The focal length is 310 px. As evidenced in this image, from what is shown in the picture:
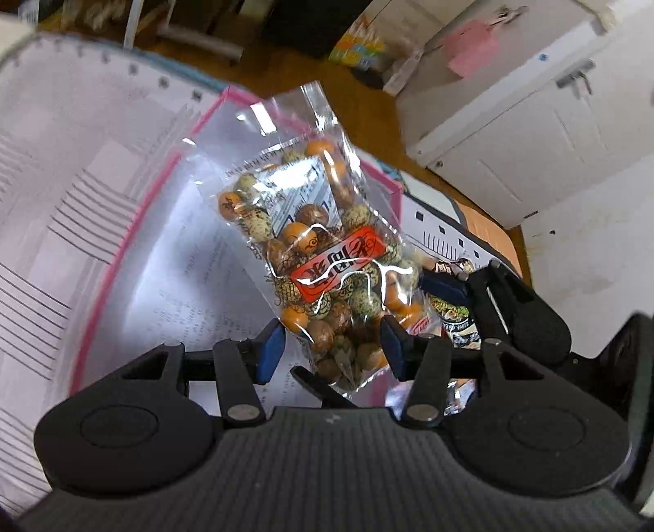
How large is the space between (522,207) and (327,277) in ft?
6.292

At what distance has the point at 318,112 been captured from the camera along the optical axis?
0.184 m

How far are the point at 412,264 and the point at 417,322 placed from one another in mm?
39

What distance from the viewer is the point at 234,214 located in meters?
0.158

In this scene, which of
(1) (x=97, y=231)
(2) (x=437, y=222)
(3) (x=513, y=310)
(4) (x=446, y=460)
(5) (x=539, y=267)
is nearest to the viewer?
(4) (x=446, y=460)

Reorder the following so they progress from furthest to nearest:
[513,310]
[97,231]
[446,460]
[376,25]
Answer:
[376,25], [97,231], [513,310], [446,460]

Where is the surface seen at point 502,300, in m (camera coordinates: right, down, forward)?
(0.116, 0.032, 0.182)

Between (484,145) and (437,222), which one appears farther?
(484,145)

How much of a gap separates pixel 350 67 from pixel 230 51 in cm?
74.8

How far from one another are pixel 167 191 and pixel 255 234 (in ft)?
0.596

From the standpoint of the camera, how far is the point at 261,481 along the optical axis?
0.042 metres

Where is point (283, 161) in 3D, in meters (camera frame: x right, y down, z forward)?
(-0.028, -0.054, 0.171)

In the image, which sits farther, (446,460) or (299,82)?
(299,82)

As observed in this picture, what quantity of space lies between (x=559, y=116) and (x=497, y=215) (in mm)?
822

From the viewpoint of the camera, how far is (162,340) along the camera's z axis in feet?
0.765

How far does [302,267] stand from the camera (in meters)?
0.162

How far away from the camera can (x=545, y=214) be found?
5.262 ft

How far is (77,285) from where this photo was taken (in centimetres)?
20.0

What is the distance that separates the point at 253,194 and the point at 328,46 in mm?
1465

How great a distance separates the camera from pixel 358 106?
4.450ft

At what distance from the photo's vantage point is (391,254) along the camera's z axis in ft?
0.602

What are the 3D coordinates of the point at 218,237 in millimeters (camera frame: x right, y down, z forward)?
(-114, -17, 299)

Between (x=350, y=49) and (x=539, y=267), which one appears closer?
(x=350, y=49)
